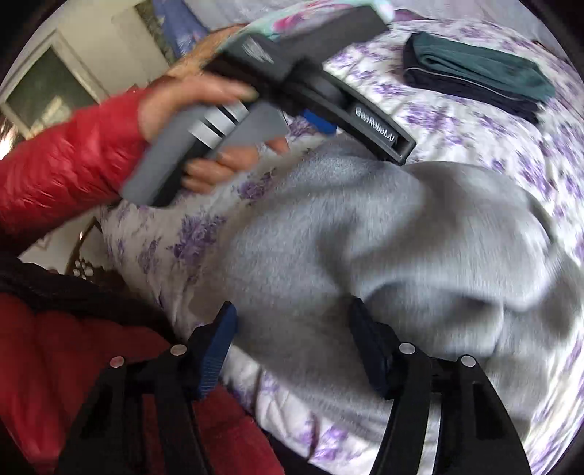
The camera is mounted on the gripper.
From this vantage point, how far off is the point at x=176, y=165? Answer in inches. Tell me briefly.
The point at x=176, y=165 lies at roughly 5.2 inches from the camera.
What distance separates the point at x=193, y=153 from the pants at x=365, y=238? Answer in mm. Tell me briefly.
The 3D distance between the point at x=193, y=153 and the pants at x=365, y=238 comes to 124 millimeters.
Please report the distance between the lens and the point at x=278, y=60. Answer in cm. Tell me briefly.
From the viewpoint of this photo, the point at x=278, y=60 is 9.0 centimeters away.
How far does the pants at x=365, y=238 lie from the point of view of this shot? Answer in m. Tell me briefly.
Relative to the camera, the pants at x=365, y=238 sits at a depth of 0.123 meters.
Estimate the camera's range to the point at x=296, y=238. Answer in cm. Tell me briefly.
The estimated depth of the point at x=296, y=238 from the camera is 13.6 centimeters.
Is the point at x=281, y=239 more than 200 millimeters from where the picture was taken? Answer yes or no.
no
